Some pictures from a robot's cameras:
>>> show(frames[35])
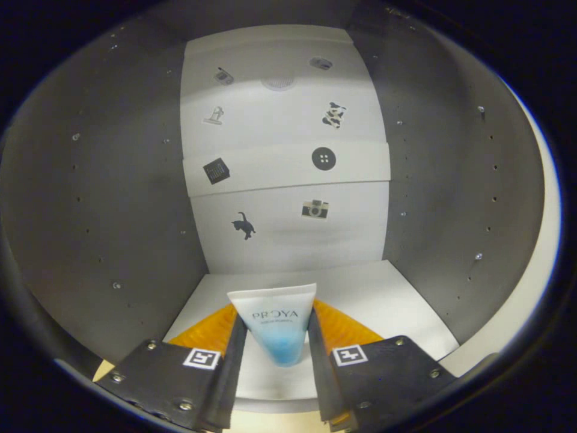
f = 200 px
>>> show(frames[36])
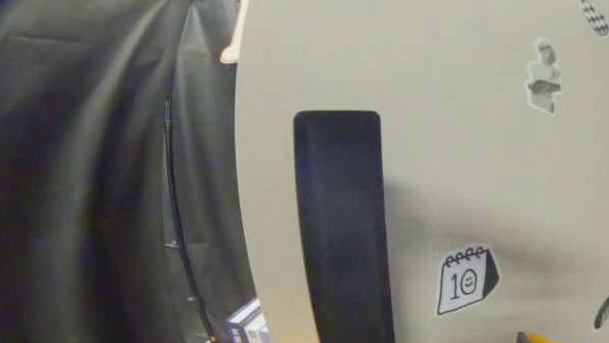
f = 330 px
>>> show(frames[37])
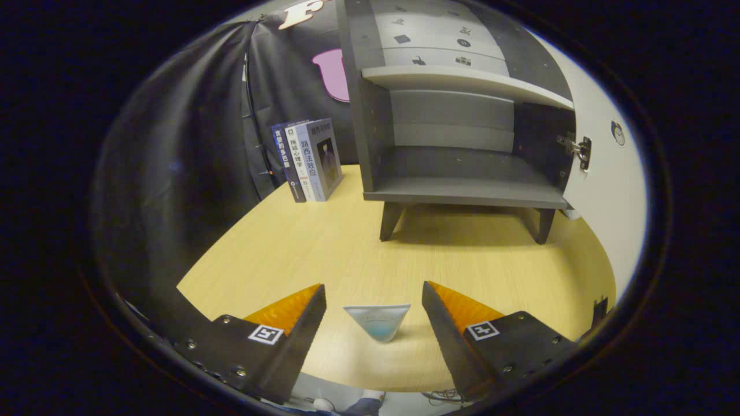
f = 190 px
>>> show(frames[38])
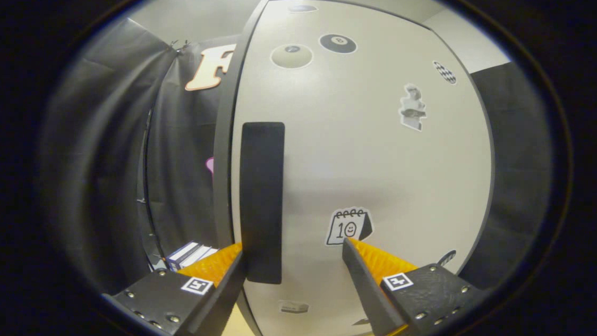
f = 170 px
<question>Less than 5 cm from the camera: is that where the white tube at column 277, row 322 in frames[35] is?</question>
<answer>no</answer>
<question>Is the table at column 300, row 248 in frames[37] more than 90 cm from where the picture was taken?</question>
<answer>no</answer>
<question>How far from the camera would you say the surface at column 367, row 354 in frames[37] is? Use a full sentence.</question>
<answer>In camera coordinates, the surface at column 367, row 354 in frames[37] has a depth of 17.1 cm.</answer>
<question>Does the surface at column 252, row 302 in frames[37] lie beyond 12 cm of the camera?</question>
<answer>yes</answer>
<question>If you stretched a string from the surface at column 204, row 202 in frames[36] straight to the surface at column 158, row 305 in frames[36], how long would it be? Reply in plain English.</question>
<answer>Straight-line distance, the surface at column 204, row 202 in frames[36] to the surface at column 158, row 305 in frames[36]: 37.0 cm.</answer>
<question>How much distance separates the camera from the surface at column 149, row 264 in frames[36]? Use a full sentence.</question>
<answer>Measured from the camera, the surface at column 149, row 264 in frames[36] is 85.1 cm away.</answer>
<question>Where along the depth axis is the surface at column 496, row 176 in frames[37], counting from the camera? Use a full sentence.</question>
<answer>The camera sees the surface at column 496, row 176 in frames[37] at a depth of 27.5 cm.</answer>
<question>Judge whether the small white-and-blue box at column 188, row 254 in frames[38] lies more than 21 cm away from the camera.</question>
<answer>yes</answer>
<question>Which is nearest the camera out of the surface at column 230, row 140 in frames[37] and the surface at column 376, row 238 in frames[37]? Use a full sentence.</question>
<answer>Between the surface at column 230, row 140 in frames[37] and the surface at column 376, row 238 in frames[37], the one more in the foreground is the surface at column 376, row 238 in frames[37].</answer>
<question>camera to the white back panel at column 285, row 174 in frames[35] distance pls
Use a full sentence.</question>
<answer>Looking through the camera, the white back panel at column 285, row 174 in frames[35] is about 30.1 cm away.</answer>
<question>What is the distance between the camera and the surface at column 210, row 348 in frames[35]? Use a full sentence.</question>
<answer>The depth of the surface at column 210, row 348 in frames[35] is 6.9 cm.</answer>
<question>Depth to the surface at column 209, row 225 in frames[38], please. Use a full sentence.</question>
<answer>Looking through the camera, the surface at column 209, row 225 in frames[38] is about 60.8 cm away.</answer>
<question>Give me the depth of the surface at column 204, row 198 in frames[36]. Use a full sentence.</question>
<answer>The surface at column 204, row 198 in frames[36] appears at a camera distance of 92.3 cm.</answer>
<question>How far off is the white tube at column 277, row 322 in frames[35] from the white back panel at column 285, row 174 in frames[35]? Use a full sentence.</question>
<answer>The estimated distance from the white tube at column 277, row 322 in frames[35] to the white back panel at column 285, row 174 in frames[35] is 24.5 cm.</answer>
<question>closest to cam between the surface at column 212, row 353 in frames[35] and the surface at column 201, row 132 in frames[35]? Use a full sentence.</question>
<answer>Weighing the surface at column 212, row 353 in frames[35] against the surface at column 201, row 132 in frames[35] for camera distance, the nearer is the surface at column 212, row 353 in frames[35].</answer>
